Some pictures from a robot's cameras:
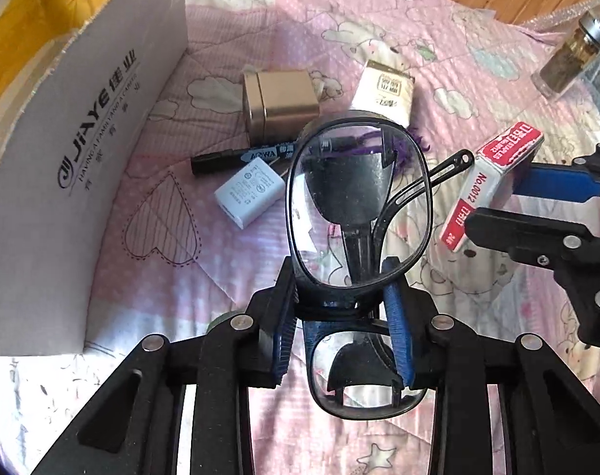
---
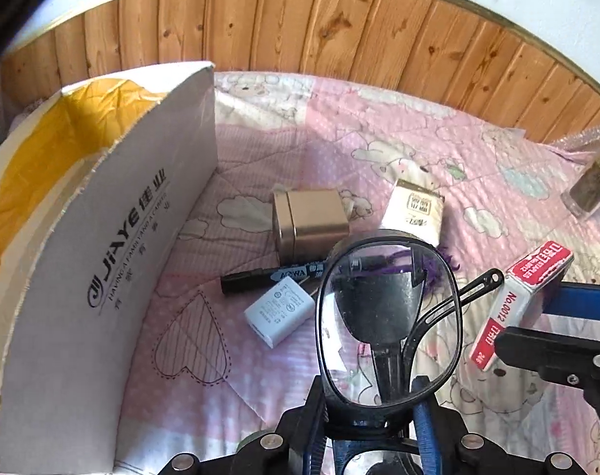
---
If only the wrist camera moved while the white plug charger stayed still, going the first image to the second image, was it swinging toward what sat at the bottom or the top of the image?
the top
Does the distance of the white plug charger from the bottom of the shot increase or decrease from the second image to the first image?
increase
